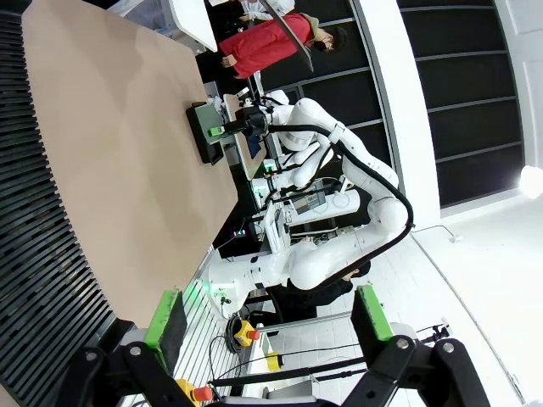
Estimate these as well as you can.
Q1. Tell me whether the surface at (486, 161) is closer to the camera than the surface at (25, 126). (Y/N)
A1. N

Q2. Tell me whether the surface at (211, 118) is closer to the camera than the surface at (402, 321). (Y/N)
A2. Y

Q3. Tell me whether the surface at (131, 175) is closer to the camera than the surface at (422, 136). (Y/N)
A3. Y

Q4. So how far is the surface at (402, 321) from the surface at (422, 136) (feet)?
A4. 9.6 feet

Q5. How far away does the surface at (400, 14) sit from the point where this was shot (feet)?
A5. 12.5 feet

Q6. how far the surface at (211, 118) from the surface at (486, 161)
In feet, please.
A6. 18.1 feet

